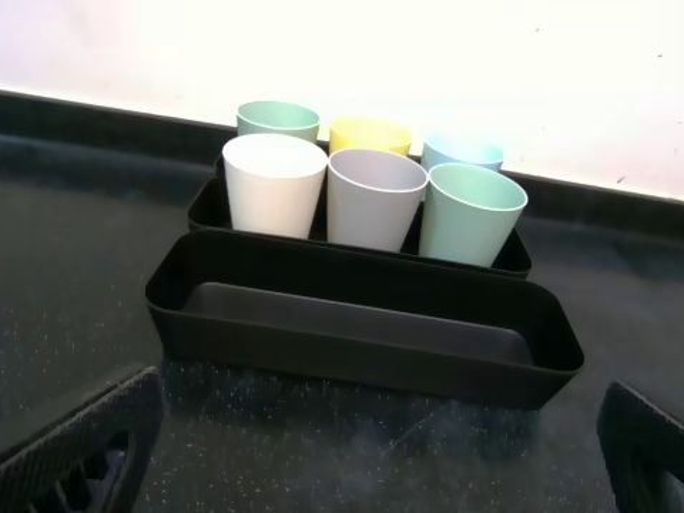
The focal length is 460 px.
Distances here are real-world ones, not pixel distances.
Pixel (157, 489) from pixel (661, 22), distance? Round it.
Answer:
21 inches
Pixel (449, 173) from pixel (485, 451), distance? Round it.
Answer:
8 inches
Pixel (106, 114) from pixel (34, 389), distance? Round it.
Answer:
12 inches
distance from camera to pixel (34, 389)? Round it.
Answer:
10 inches
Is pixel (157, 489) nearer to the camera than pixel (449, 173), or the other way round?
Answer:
pixel (157, 489)
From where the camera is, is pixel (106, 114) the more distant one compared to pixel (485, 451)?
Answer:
yes
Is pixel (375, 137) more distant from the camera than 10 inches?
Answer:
yes
